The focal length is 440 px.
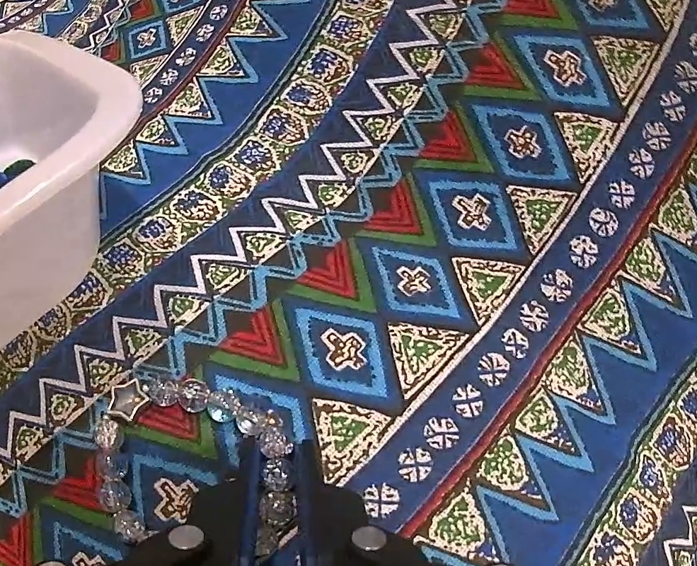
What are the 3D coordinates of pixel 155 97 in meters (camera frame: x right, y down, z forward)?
(-0.097, -0.104, 0.202)

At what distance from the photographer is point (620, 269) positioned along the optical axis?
0.142 meters

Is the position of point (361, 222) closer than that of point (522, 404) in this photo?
No

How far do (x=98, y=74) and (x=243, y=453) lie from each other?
0.431 feet

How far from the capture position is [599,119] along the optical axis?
0.445ft

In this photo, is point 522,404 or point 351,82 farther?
point 351,82

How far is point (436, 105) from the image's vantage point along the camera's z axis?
0.162 m

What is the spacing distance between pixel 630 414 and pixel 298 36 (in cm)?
21.1

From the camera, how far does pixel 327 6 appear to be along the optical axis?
172mm

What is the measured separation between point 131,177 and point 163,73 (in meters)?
0.071

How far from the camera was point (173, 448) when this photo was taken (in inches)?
4.52

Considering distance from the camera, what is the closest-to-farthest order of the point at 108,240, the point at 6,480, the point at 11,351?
the point at 6,480, the point at 11,351, the point at 108,240

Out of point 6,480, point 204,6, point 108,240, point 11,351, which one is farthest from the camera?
point 204,6

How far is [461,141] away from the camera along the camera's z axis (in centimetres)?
16.1

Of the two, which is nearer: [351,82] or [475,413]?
[475,413]

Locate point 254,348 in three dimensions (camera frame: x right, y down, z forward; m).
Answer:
(-0.031, 0.021, 0.138)

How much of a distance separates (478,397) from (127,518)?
0.117 meters

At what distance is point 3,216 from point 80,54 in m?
0.093

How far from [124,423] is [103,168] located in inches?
5.28

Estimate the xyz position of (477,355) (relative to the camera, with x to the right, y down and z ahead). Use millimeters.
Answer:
(45, 24, 144)

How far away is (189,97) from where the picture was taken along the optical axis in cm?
19.8

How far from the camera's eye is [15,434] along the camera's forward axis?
4.23 inches

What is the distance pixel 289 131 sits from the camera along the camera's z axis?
183 millimetres
